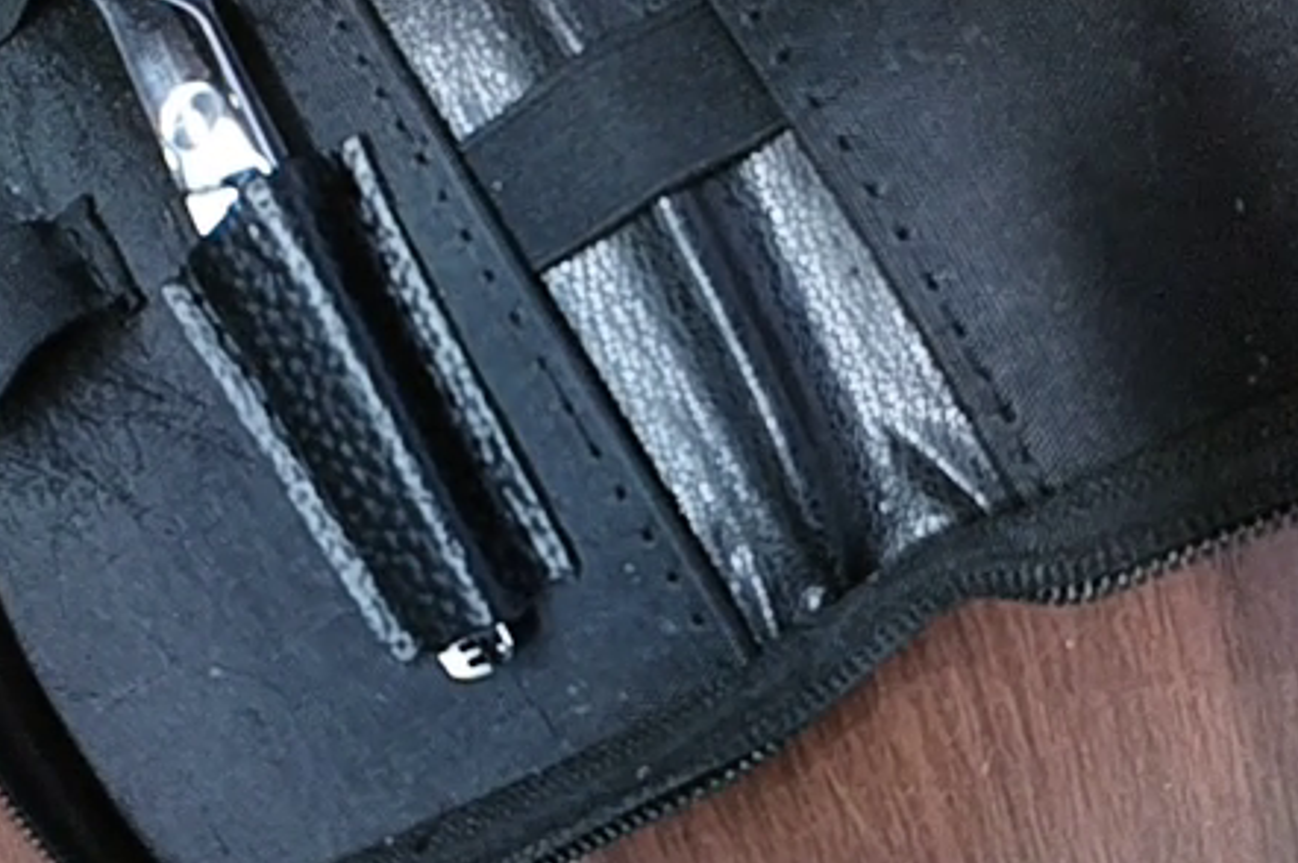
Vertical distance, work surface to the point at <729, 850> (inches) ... 0
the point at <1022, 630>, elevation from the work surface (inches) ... 0
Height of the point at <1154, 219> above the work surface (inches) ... 1
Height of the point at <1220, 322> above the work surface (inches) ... 1
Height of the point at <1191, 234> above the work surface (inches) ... 1
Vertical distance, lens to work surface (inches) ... 4
